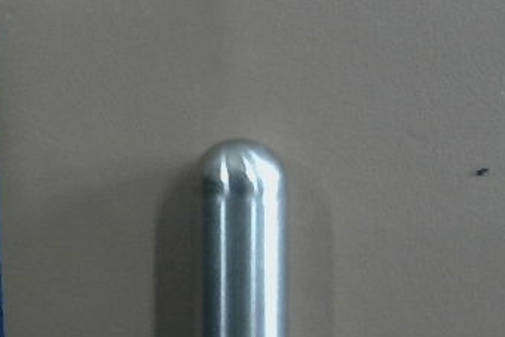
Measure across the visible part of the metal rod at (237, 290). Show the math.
Actual size ~ 2.2 cm
Endpoints: (203, 290), (285, 290)
Size in pixels = 285 - 203 = 82 px
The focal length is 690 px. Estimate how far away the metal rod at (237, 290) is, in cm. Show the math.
Distance = focal length * actual size / size in pixels = 690 * 2.2 / 82 = 18.5 cm
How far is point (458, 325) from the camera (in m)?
0.18
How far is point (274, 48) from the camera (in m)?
0.18
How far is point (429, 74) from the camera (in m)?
0.18
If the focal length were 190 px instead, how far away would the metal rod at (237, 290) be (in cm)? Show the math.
Distance = focal length * actual size / size in pixels = 190 * 2.2 / 82 = 5.1 cm
